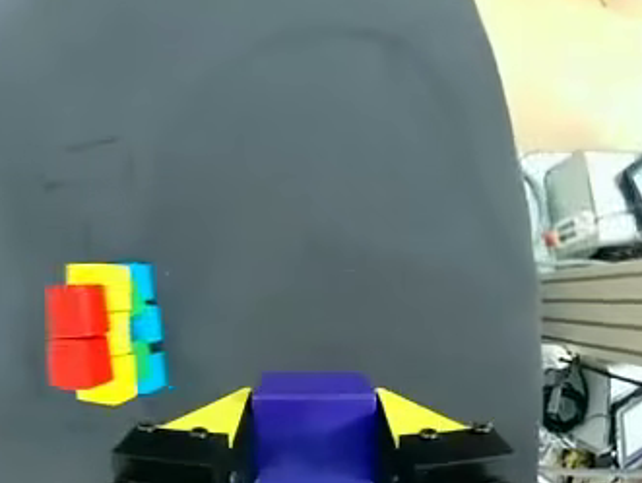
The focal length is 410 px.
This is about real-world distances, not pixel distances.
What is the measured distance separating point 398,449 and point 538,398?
11.73 inches

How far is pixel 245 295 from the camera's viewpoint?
31.6 centimetres

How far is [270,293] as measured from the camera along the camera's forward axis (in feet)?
1.035

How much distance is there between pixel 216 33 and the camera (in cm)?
34.5

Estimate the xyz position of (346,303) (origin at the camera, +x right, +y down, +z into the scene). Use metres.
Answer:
(0.020, 0.048, 0.313)

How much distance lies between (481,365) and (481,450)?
10.37 inches

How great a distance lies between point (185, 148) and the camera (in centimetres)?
33.2

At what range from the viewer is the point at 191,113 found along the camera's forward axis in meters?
0.335

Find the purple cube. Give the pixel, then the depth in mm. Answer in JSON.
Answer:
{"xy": [313, 445], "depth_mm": 95}

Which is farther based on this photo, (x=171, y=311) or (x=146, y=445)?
(x=171, y=311)

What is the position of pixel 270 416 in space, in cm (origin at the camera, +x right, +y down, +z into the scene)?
(-1.2, 4.3, 9.5)

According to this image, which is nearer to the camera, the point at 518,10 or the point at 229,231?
the point at 229,231

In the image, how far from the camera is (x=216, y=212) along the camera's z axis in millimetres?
324

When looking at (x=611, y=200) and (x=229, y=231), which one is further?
(x=611, y=200)

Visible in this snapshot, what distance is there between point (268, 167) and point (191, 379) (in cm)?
18.5

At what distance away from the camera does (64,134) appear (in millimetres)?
339

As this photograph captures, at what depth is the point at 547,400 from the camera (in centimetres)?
83.8

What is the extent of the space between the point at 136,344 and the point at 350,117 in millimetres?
247
